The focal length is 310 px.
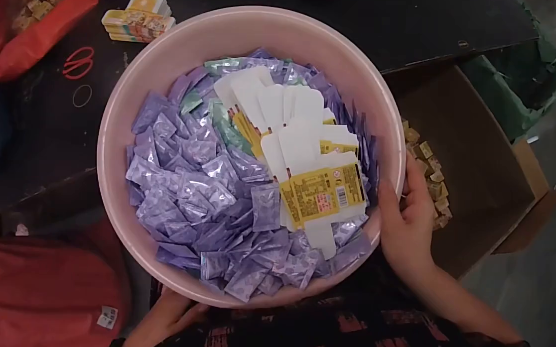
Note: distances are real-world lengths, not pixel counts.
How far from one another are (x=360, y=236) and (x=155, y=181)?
25.1cm

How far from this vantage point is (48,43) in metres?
0.469

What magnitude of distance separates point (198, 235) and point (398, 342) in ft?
0.761

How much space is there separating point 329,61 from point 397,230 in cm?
22.4

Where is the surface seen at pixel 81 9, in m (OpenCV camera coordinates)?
(-0.409, -0.345, 0.477)

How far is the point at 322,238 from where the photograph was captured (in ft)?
1.122

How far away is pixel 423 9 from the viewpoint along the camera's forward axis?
509 mm

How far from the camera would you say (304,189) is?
1.097 feet

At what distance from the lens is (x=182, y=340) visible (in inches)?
9.77

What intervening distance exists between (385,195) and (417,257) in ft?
0.260

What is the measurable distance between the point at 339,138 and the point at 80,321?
82.1 cm

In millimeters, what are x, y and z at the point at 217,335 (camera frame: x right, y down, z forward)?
(-51, 141, 236)

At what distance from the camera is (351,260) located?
323mm

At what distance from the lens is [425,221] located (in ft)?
0.998

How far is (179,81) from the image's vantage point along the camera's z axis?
0.386m

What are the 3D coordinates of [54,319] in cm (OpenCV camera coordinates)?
(-59.2, 39.6, 58.7)

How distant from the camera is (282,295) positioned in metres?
0.319

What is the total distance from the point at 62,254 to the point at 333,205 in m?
0.746
